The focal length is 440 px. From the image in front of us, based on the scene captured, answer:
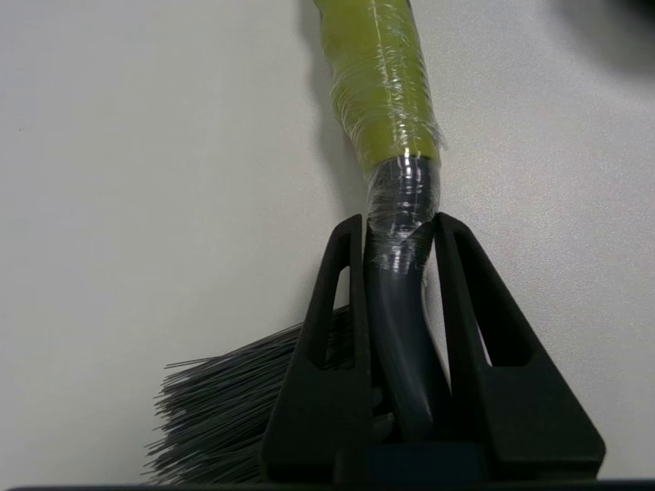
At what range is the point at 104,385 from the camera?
5.69 inches

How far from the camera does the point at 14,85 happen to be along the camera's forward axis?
0.163m

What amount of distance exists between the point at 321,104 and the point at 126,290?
0.089 m

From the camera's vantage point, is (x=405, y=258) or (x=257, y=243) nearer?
(x=405, y=258)

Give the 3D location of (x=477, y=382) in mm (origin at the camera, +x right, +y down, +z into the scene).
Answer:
(27, 24, 75)

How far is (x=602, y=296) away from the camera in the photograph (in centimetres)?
13.7

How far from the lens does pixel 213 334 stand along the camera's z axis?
0.144 m

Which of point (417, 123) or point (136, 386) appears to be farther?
point (136, 386)

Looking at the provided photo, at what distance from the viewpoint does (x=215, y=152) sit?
0.153m

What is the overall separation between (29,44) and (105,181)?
0.058 m

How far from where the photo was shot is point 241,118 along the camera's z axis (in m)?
0.154

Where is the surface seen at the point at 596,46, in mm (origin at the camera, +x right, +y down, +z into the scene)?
(97, -72, 150)

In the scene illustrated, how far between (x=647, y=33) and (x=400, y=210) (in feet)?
0.410

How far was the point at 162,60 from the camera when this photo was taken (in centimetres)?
15.9

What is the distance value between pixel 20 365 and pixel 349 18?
14.6cm

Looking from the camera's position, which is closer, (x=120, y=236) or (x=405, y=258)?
(x=405, y=258)

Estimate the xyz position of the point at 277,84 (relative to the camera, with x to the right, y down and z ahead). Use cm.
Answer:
(-1.7, -5.6, 15.5)

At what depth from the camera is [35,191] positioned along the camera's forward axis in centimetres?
15.6

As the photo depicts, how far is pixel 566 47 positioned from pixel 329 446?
15.7 cm

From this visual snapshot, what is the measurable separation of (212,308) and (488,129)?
0.111 meters

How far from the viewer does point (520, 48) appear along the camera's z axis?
0.500ft
